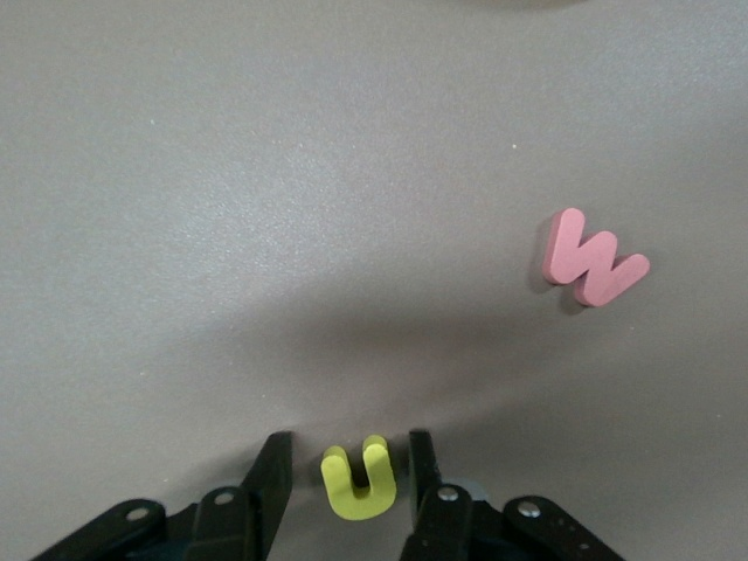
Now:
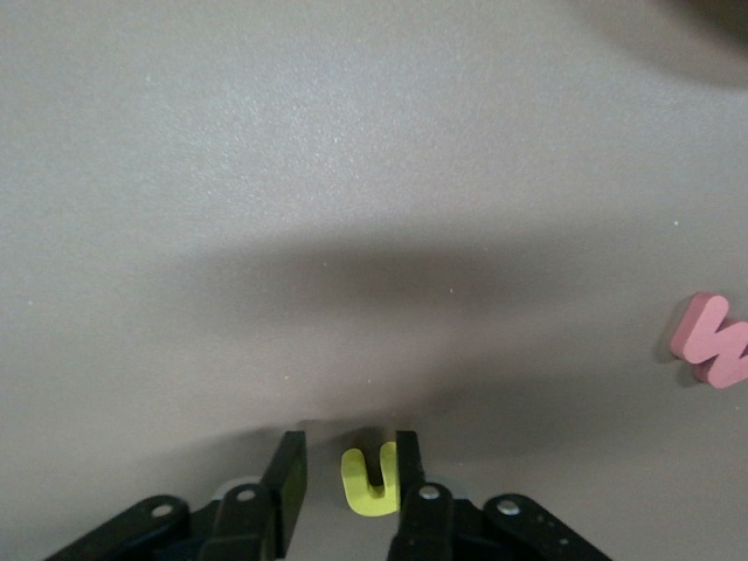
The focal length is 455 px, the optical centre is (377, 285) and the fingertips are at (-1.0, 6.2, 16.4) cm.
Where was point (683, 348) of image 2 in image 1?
[550, 270]
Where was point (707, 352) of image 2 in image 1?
[576, 268]
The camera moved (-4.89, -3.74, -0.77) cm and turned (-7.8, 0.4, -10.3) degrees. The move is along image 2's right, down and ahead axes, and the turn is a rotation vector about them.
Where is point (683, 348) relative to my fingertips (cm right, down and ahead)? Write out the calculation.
Match in image 1: (550, 270)
Lens distortion: small
With the camera's turn undone = (550, 270) rotated by (7.8, -0.4, 10.3) degrees = (553, 239)
Shift in x = 553 - 683 = -130 px
Pixels from centre = 553 - 377 = 176 px
Depth = (focal length × move right - pixels from centre × move ahead) / shift = (455 × (-4.89) - 176 × (-0.77)) / (-130) = (-2224.95 - (-135.52)) / (-130) = -2089.43 / (-130) = 16.1 cm
Right of the camera ≈ 11.0 cm
Down from the camera ≈ 2.3 cm
Offset = (right, down, depth) - fingertips = (11.0, 2.3, 16.1) - (-1.0, 6.2, 16.4) = (12.0, -3.9, -0.3) cm
Between the fingers? no
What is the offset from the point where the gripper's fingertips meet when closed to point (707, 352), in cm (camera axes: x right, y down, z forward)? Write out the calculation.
Match in image 1: (576, 268)
Lens distortion: small
With the camera's turn undone = (576, 268) rotated by (7.8, -0.4, 10.3) degrees = (579, 242)
Shift in x = 579 - 707 = -128 px
Pixels from centre = 579 - 377 = 202 px
Depth = (focal length × move right - pixels from centre × move ahead) / shift = (455 × (-4.89) - 202 × (-0.77)) / (-128) = (-2224.95 - (-155.54)) / (-128) = -2069.41 / (-128) = 16.2 cm
Right of the camera = (x - centre x) × depth / focal length = (707 - 377) × 16.2 / 455 = 11.7 cm
Down from the camera = (y - centre y) × depth / focal length = (352 - 285) × 16.2 / 455 = 2.4 cm
Offset = (right, down, depth) - fingertips = (11.7, 2.4, 16.2) - (-1.0, 6.2, 16.4) = (12.7, -3.8, -0.2) cm
Between the fingers? no
